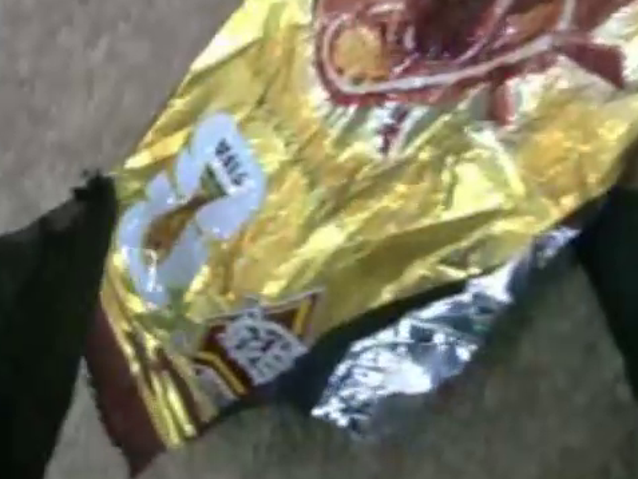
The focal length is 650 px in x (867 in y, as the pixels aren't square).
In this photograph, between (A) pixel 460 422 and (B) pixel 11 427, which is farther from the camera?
(A) pixel 460 422

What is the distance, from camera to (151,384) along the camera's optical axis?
13.6cm

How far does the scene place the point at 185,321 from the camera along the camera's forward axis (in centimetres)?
13.1

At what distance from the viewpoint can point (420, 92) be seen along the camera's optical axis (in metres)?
0.13

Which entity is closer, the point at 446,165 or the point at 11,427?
the point at 11,427

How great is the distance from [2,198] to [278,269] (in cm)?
10.1

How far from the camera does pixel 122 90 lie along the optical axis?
0.551ft

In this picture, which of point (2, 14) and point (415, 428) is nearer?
point (415, 428)

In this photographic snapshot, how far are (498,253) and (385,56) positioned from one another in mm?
36

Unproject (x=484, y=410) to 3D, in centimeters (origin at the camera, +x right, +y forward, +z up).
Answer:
(3.1, 12.7, -2.4)

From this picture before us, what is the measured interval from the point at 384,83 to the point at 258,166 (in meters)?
0.03

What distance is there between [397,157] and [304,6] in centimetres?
3.2

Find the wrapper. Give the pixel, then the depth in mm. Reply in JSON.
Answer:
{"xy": [442, 70], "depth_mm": 126}

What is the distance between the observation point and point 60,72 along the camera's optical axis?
0.581 ft

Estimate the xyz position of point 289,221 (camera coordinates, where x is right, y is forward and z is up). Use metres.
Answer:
(-0.006, 0.126, 0.003)

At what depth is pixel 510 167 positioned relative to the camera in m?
0.12

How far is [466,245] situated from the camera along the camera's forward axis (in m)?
0.12

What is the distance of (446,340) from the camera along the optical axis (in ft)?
0.38
